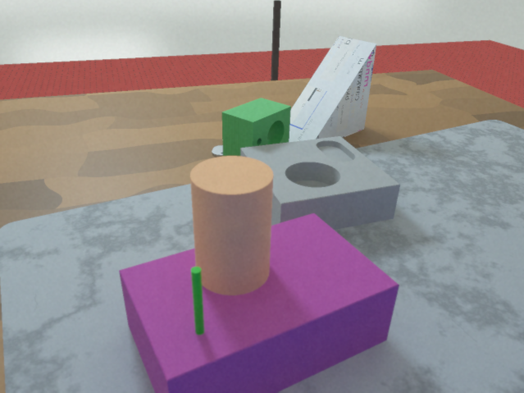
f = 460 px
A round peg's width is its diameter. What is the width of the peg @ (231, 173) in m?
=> 0.043 m.
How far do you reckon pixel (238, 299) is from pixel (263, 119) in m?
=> 0.246 m.
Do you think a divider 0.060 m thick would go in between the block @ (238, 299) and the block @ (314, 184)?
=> Nope.
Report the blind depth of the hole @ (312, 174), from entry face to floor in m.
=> 0.019 m.
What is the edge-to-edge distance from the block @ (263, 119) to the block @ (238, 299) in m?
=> 0.150 m.
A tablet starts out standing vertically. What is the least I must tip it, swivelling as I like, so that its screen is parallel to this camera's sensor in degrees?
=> 30°.
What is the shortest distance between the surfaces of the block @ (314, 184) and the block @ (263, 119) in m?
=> 0.005 m.
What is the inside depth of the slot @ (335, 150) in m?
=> 0.006 m.
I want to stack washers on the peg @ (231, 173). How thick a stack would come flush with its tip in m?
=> 0.064 m.
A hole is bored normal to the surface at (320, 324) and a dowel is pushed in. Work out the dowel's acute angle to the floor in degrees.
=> 0°.
